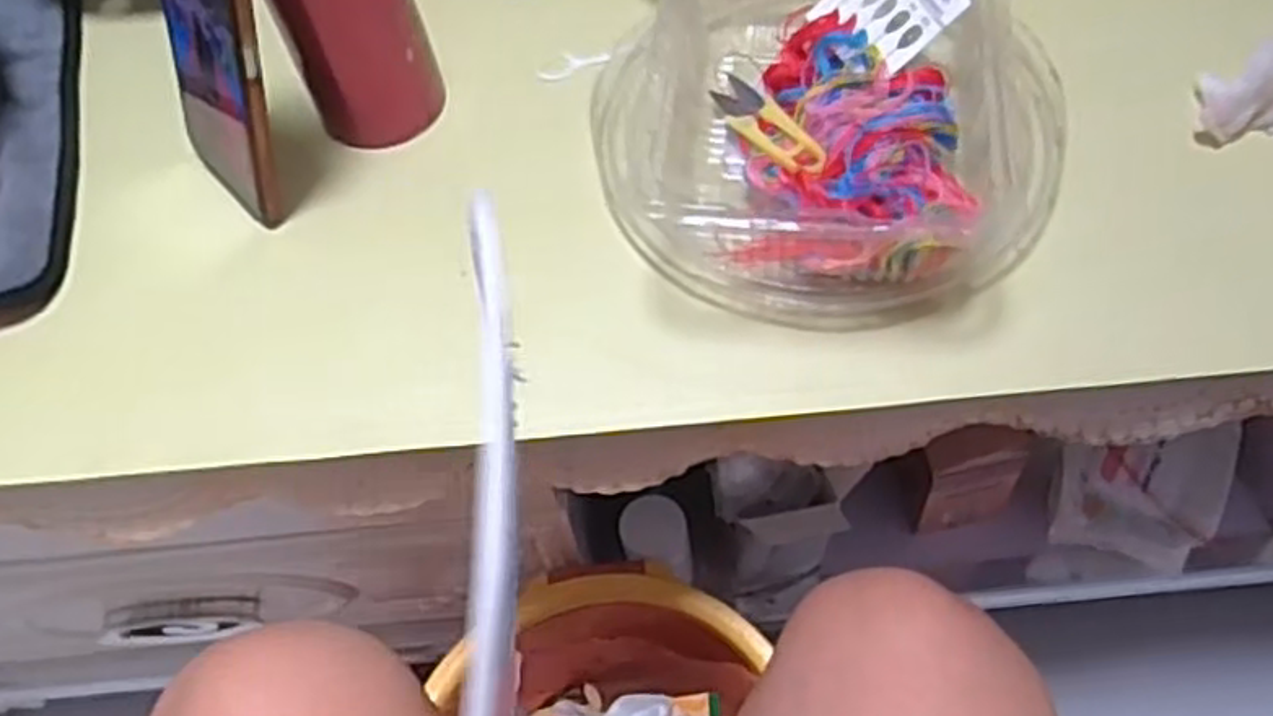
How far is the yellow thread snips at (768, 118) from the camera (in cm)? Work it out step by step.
Endpoints: (720, 76), (821, 170)
Actual size ≈ 6.9 cm
Size in the image = √((821 − 720)² + (170 − 76)²) = 138 px
Focal length ≈ 1030 px
Distance from the camera = focal length × actual size / size in the image = 1030 × 6.9 / 138 = 51.5 cm
